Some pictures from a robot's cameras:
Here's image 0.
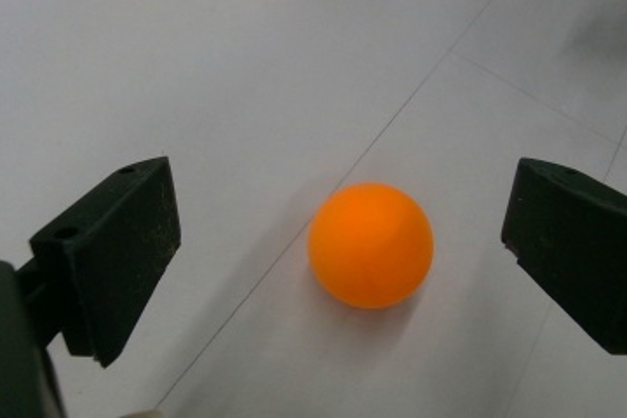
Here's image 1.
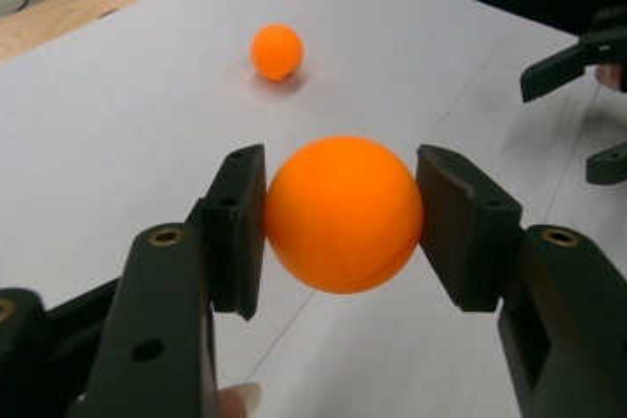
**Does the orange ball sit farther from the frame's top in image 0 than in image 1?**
yes

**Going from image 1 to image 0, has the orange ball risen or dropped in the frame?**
dropped

